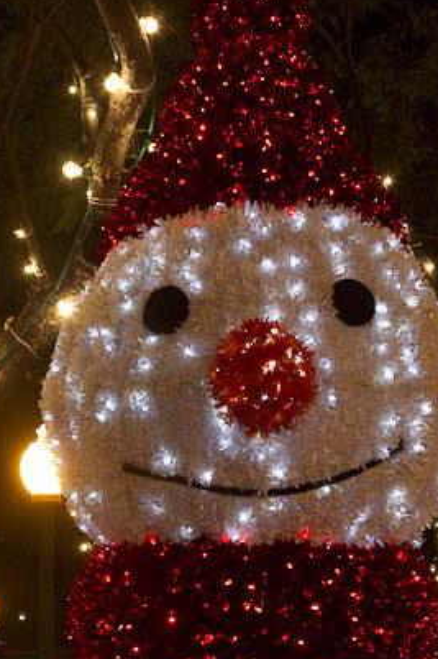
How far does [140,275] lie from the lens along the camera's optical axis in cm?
268

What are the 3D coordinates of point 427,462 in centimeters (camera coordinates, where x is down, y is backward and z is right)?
(29, -265, 46)

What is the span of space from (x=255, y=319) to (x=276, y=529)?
1.44ft

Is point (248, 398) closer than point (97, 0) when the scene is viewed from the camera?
Yes

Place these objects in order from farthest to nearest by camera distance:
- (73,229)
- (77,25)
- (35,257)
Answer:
(73,229)
(77,25)
(35,257)

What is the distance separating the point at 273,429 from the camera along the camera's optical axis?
8.02 feet

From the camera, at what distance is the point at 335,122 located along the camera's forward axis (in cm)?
286

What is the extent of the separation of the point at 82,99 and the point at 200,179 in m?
3.81

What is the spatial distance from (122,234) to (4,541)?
38898mm

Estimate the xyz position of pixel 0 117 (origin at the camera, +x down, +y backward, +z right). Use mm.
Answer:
(-1366, -7868, -1417)

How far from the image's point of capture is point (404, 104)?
394 inches

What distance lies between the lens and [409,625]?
8.10 ft

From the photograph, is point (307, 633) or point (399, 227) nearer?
point (307, 633)

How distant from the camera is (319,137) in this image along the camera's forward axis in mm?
2795

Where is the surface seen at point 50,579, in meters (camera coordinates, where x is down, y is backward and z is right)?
(1.64, -7.76, -1.12)

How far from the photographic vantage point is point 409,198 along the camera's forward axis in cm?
1151

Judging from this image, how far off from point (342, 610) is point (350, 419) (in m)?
0.40

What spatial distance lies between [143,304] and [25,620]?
70833 millimetres

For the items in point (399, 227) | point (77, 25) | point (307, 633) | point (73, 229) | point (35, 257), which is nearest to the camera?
point (307, 633)

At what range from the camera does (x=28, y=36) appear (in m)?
7.61

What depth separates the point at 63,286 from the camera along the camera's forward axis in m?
5.34

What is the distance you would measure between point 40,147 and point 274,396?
8.03 m

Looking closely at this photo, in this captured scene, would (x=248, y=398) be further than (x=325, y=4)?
No
